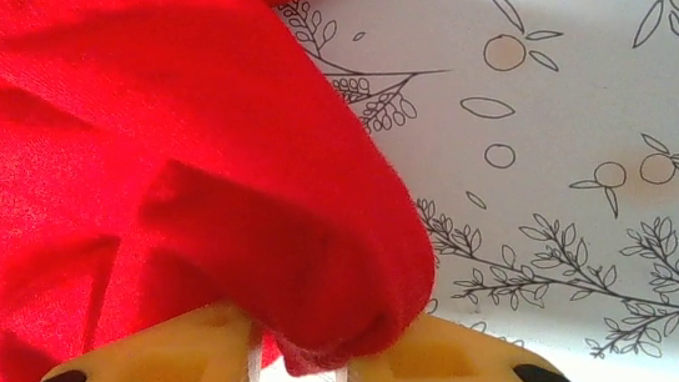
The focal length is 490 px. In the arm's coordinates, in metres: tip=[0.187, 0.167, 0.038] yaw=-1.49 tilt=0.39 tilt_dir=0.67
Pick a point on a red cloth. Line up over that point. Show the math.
Red cloth: pixel (121, 152)
Going straight down, the gripper lands at: (297, 314)
Gap right in the picture ≈ -0.042 m
Gap up in the picture ≈ 0.029 m
Picture right, in the arm's axes = (cos(yaw), sin(yaw)) = (cos(-1.49), sin(-1.49)) = (0.081, -0.997)
Picture up, in the arm's axes = (-sin(yaw), cos(yaw)) = (0.997, 0.081)
Move = gap right × picture right + gap up × picture up = -0.042 × (0.081, -0.997) + 0.029 × (0.997, 0.081) = (0.026, 0.044) m
Goal = tip + move = (0.187, 0.167) + (0.026, 0.044) = (0.213, 0.211) m
Distance to move = √(0.026² + 0.044²) = 0.051 m
Lined up before moving (within 0.02 m)? 0.051 ≥ 0.02, so no
